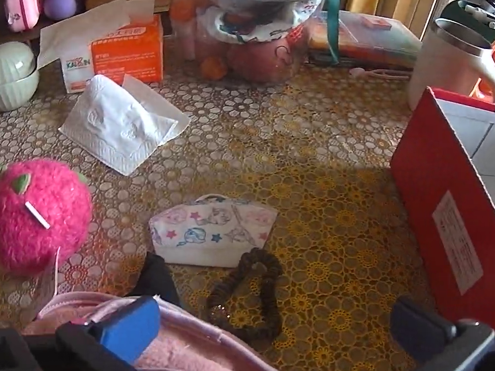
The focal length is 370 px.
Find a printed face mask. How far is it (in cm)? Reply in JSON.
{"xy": [211, 234], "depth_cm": 30.5}
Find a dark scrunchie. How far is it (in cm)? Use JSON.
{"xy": [246, 288], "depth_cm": 28.3}
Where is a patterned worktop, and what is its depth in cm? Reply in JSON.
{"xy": [310, 125], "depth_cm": 42.5}
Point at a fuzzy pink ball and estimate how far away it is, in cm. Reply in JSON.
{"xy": [37, 219], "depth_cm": 21.6}
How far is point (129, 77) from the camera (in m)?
0.408
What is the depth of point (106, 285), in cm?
26.5
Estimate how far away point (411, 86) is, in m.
0.469
